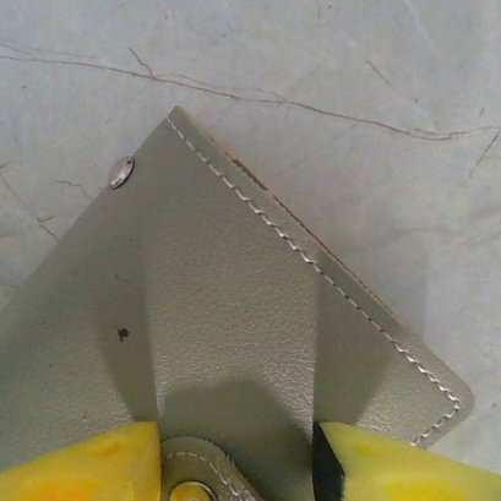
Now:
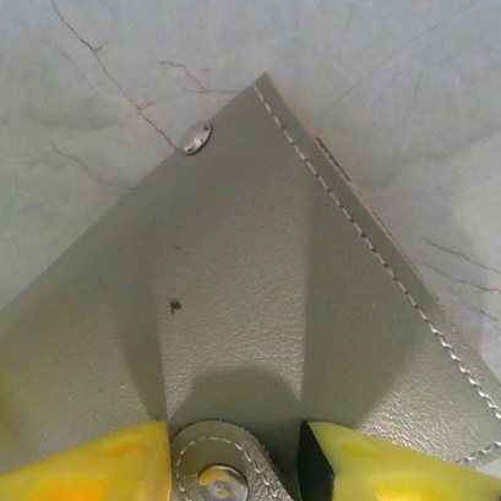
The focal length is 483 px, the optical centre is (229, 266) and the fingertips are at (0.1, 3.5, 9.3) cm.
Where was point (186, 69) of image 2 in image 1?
[83, 188]
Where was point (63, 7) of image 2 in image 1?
out of view
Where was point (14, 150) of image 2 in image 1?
out of view
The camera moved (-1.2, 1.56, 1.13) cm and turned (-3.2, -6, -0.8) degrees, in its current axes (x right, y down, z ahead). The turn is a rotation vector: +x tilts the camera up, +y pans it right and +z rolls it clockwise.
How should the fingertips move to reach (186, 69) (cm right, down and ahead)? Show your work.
Same point in image 1: (83, 188)
Lens distortion: small
Without the rotation = (83, 188) rotated by (3.2, 6, 0.8) degrees = (137, 161)
Shift in y = 161 - 69 = 92 px
Pixels from centre = 161 - 266 = -105 px
Depth = (focal length * move down - pixels from centre * move ahead) / shift = (483 * 1.56 - (-105) * 1.13) / 92 = (753.48 - (-118.65)) / 92 = 872.13 / 92 = 9.5 cm
Right of the camera = (x - centre x) * depth / focal length = (186 - 229) * 9.5 / 483 = -0.8 cm
Down from the camera = (y - centre y) * depth / focal length = (69 - 266) * 9.5 / 483 = -3.9 cm
From the fingertips = (right, down, depth) - fingertips = (-0.8, -3.9, 9.5) - (0.1, 3.5, 9.3) = (-0.9, -7.4, 0.2) cm
If I closed now, would that point be between the fingertips? no
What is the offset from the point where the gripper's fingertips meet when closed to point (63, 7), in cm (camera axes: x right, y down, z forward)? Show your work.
Same point in image 1: out of view, so can't triangulate
Estimated depth ~ 9.6 cm
Right of the camera = (x - centre x) * depth / focal length = (63 - 229) * 9.6 / 483 = -3.3 cm
Down from the camera = (y - centre y) * depth / focal length = (7 - 266) * 9.6 / 483 = -5.1 cm
From the fingertips = (right, down, depth) - fingertips = (-3.3, -5.1, 9.6) - (0.1, 3.5, 9.3) = (-3.4, -8.6, 0.3) cm
If I closed now, would that point be between the fingertips? no
